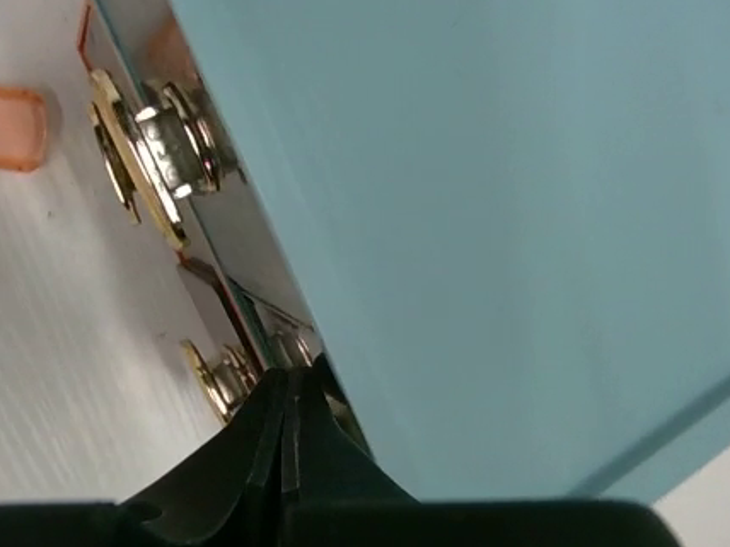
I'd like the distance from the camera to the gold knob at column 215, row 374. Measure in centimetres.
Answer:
Its depth is about 22.2 cm.
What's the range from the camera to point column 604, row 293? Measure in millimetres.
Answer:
Point column 604, row 293 sits about 153 mm away.
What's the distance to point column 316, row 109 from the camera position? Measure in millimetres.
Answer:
Somewhere near 117 mm.
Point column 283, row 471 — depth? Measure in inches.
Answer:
About 3.5 in from the camera.
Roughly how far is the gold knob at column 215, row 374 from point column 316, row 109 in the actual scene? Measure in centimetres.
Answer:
About 12.9 cm, straight-line.
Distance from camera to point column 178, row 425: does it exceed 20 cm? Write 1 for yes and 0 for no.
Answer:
1
